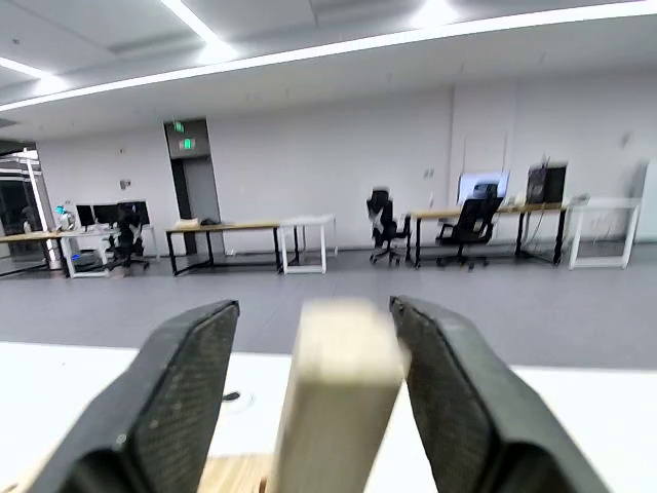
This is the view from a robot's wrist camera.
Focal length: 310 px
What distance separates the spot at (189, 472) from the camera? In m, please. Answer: Looks like 0.070 metres.
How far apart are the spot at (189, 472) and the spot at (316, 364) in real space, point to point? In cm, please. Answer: Roughly 3.7 centimetres.
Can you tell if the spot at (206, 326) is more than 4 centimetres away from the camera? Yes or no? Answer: yes
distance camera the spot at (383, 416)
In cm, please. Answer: It's roughly 8.2 centimetres from the lens.
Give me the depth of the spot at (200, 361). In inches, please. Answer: Maybe 2.9 inches.
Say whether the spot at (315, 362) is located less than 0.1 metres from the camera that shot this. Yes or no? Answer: yes
